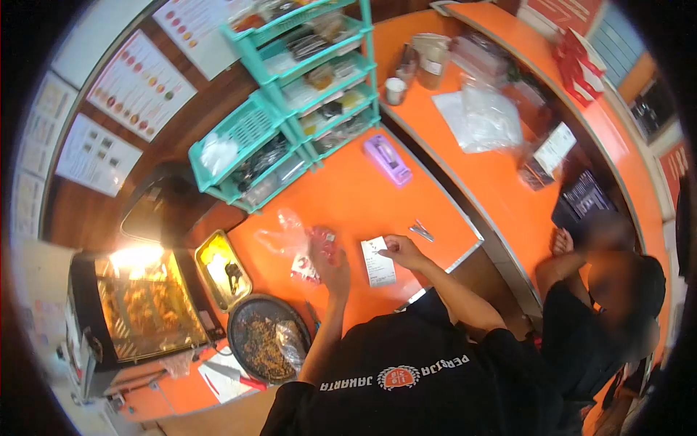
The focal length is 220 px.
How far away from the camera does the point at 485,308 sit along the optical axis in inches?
16.33

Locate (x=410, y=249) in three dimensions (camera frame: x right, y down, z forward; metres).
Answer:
(0.156, 0.065, 0.586)

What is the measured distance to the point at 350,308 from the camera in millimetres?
667

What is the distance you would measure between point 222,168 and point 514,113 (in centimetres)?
106.8

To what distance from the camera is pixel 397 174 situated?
2.307 ft

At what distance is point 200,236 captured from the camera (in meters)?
0.851

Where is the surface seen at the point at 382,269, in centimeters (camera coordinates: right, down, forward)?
(8.5, 12.6, 63.7)

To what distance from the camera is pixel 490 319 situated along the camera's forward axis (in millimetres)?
391

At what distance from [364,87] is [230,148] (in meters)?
0.512

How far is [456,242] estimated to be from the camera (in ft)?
2.668

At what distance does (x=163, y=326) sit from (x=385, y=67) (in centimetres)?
123.6

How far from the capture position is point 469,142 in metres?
0.674

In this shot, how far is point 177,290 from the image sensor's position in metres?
0.652

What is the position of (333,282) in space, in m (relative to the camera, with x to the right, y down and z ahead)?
(-0.048, 0.139, 0.540)

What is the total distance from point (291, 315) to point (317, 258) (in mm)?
284

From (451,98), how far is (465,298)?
0.721 m

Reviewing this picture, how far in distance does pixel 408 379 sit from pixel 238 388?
2.768ft

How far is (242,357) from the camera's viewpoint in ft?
2.193
